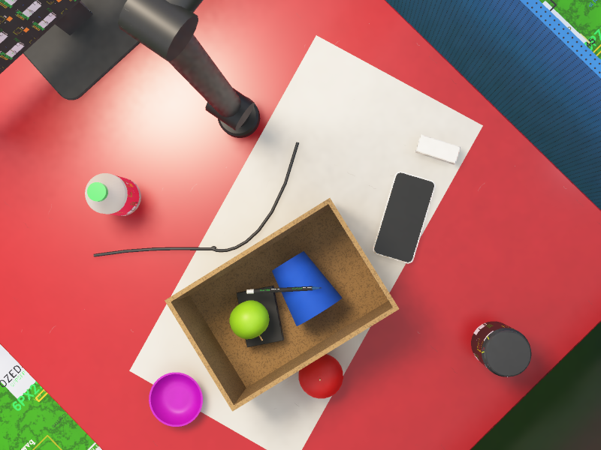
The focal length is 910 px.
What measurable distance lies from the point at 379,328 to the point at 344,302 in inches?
2.92

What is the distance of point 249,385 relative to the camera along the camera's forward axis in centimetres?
155.4

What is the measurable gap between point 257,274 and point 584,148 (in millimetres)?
681

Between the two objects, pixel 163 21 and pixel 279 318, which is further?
pixel 279 318

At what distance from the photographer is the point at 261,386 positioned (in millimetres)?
1416

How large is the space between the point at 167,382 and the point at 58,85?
0.548m

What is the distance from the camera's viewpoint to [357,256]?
1.548m

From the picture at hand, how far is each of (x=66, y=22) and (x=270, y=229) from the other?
489 mm

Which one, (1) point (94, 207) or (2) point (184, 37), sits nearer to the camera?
(2) point (184, 37)

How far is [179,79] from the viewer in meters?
1.575

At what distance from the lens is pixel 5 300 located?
5.195ft

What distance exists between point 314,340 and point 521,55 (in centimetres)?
61.5

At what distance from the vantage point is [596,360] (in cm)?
165.0

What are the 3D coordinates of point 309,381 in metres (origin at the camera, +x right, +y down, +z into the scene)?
(0.014, 0.257, 1.486)

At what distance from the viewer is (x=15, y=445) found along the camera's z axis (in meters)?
2.223

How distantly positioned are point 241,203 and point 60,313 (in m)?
0.370

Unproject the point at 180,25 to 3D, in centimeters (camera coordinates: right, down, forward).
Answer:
(-11.5, -19.1, 86.6)

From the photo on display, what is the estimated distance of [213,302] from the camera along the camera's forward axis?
156.0cm

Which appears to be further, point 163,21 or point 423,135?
point 423,135

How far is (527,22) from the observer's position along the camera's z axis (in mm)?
1427

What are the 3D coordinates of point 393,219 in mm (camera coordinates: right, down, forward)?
(158, -10, 1541)
